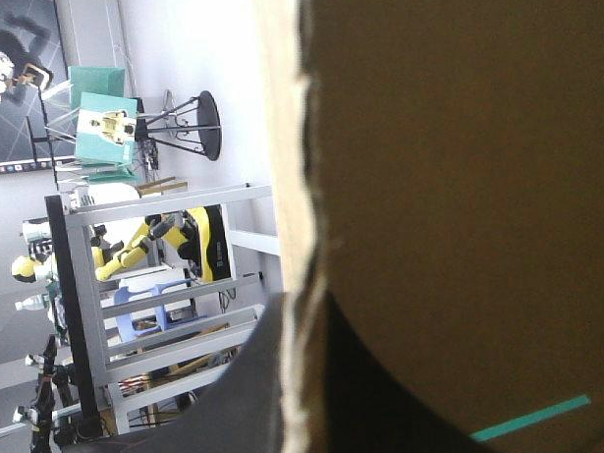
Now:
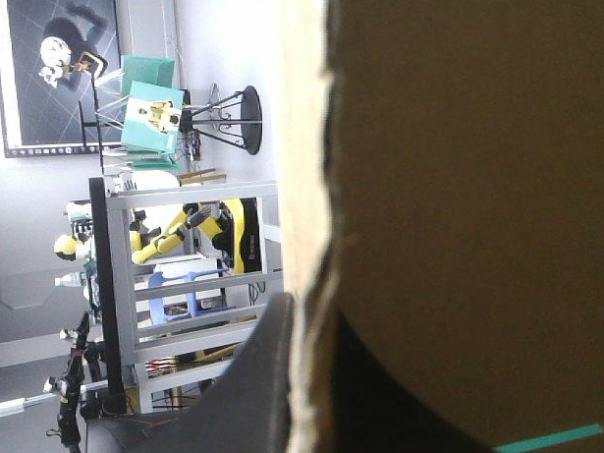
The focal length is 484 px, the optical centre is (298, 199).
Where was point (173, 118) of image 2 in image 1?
[127, 128]
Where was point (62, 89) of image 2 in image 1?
[7, 105]
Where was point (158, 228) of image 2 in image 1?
[120, 242]
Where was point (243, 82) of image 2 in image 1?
[197, 87]
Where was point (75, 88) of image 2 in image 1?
[20, 103]
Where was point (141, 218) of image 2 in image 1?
[102, 233]
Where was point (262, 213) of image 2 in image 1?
[228, 219]
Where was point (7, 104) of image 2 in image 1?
out of view
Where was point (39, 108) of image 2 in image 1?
out of view
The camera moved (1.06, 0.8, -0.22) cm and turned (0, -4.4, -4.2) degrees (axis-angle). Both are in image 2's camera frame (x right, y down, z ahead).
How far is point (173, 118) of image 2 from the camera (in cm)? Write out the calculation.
Match in image 1: (127, 128)
Lens distortion: small
Corrected for the turn = (127, 128) rotated by (0, 4.4, 4.2) degrees = (173, 119)
Disparity in y = 119 - 118 = 1 px, too small to triangulate
Depth by eye ~ 306.7 cm
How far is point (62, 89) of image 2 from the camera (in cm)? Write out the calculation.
Match in image 1: (7, 105)
Lens distortion: small
Corrected for the turn = (7, 105) rotated by (0, 4.4, 4.2) degrees = (63, 90)
Disparity in x = 63 - 62 = 1 px, too small to triangulate
Depth by eye ~ 445.3 cm
